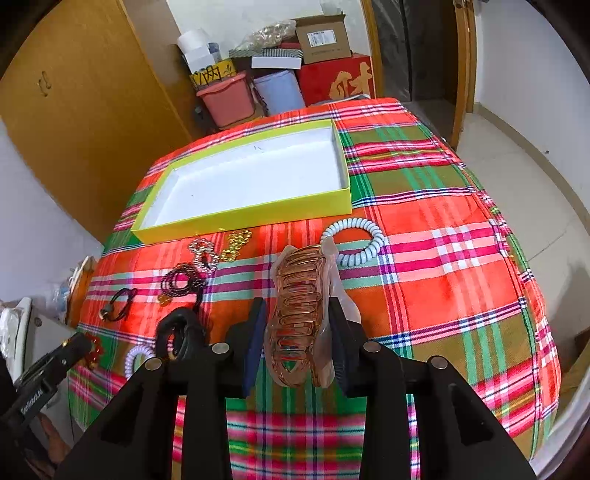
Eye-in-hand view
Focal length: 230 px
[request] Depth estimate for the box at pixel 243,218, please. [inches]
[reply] About 8.8 in.
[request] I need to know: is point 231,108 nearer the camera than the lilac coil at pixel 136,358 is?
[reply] No.
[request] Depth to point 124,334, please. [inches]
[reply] About 7.9 in.
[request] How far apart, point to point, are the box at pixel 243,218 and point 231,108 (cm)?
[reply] About 85.5 cm.
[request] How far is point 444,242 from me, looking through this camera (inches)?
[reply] About 6.7 in.
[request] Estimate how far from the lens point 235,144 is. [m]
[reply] About 0.312 m.
